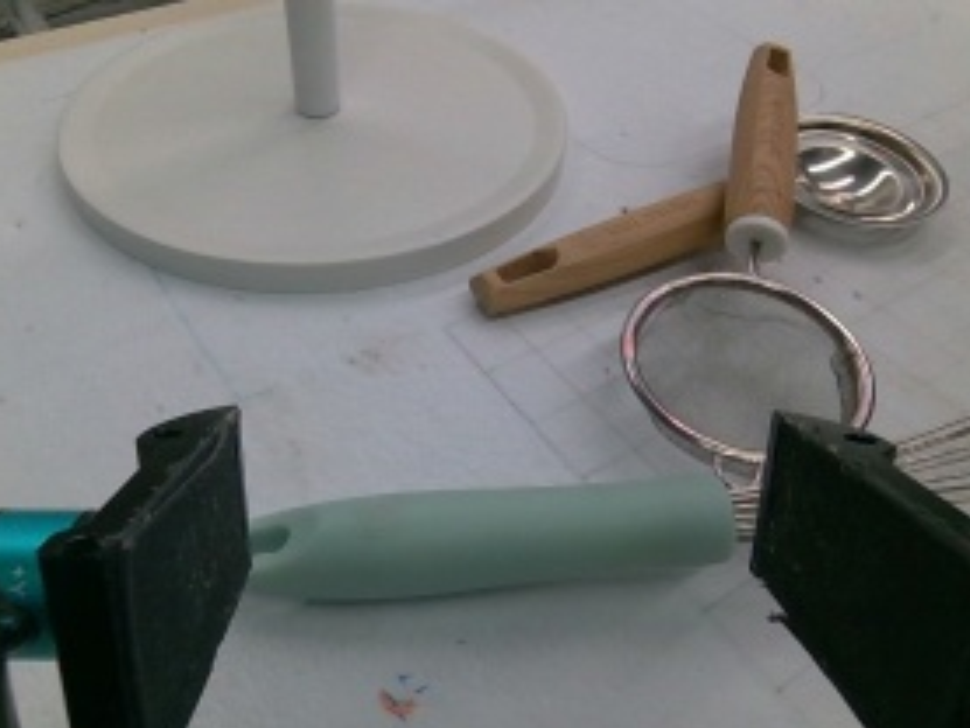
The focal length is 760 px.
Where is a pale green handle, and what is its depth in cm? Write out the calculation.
Position in the image: (456, 540)
Edges: (486, 490), (494, 584)
Size in pixels = √((494 - 486)² + (584 - 490)²) = 94 px
True size ≈ 2.2 cm
Distance = focal length · true size / size in pixels = 760 · 2.2 / 94 = 17.8 cm
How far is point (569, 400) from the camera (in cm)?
23.5
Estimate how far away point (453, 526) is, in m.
0.178
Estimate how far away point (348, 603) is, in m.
0.190
